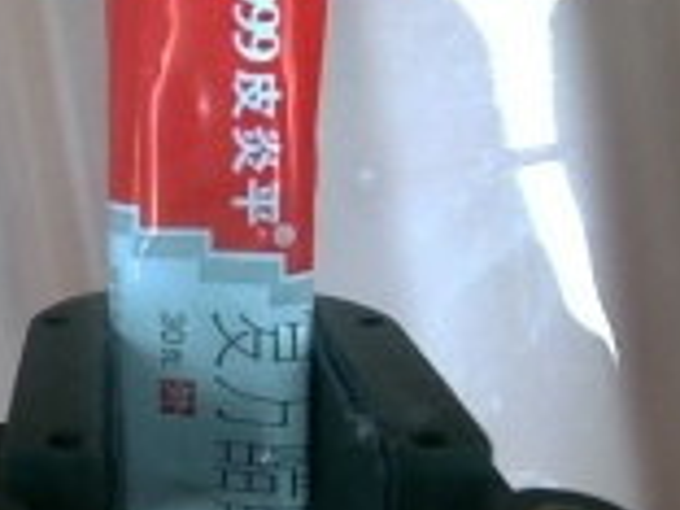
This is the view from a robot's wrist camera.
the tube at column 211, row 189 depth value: 9.0 centimetres.
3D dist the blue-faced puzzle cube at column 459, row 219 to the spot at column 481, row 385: Not found.
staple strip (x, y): Can't see any staple strip.
